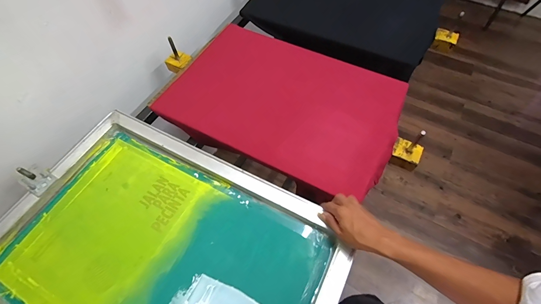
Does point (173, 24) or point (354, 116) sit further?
point (173, 24)

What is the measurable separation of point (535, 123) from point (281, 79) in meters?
1.945

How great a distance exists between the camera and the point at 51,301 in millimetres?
507

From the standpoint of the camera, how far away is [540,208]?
1.493 meters

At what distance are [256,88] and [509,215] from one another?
156.1 centimetres

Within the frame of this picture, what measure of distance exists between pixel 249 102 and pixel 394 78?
0.418m

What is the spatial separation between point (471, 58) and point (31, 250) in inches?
104.72

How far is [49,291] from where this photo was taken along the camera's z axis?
0.515 m

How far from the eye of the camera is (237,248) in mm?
546

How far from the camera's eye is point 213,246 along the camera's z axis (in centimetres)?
54.8

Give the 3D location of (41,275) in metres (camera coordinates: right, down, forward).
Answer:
(-0.448, 0.242, 0.530)

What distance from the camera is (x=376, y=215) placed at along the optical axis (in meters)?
1.445

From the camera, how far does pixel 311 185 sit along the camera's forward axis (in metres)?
0.620

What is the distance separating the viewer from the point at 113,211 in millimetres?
594

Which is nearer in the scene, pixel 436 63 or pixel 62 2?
pixel 62 2

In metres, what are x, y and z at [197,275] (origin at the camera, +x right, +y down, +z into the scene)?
(-0.140, 0.237, 0.521)

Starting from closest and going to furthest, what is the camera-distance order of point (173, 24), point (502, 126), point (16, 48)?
point (16, 48) → point (173, 24) → point (502, 126)

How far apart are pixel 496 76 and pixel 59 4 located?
2.478 meters

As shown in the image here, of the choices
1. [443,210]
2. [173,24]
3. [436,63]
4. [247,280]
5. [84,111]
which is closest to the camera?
[247,280]

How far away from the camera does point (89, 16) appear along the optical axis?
688 millimetres

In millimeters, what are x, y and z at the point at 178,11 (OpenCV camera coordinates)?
(-361, -554, 1069)

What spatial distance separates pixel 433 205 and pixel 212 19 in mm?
1441

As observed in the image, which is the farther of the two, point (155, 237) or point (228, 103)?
point (228, 103)
